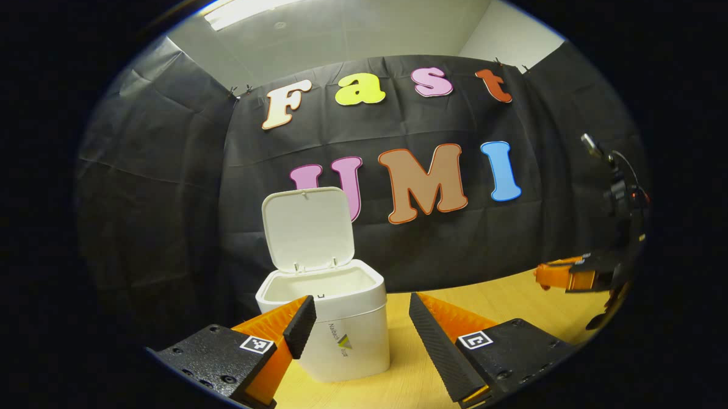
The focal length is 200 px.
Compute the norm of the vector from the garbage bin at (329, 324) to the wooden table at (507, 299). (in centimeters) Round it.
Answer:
66 centimeters
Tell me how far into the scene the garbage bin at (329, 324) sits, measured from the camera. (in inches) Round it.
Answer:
9 inches
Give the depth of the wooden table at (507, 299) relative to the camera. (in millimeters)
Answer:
478 millimeters
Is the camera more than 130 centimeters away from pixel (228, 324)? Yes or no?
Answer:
no
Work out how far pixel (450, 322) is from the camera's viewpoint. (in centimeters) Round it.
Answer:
9 centimeters
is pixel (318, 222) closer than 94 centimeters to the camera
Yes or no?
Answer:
yes
